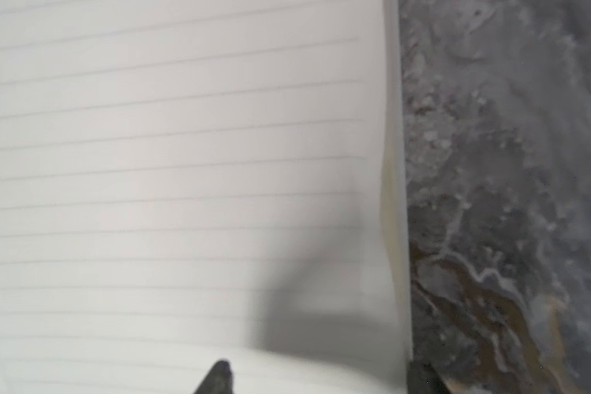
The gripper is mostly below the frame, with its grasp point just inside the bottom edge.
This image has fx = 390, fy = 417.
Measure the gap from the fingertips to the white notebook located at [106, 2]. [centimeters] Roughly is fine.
10 centimetres
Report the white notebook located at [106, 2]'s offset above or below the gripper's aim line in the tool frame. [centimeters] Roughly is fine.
up: 8 centimetres
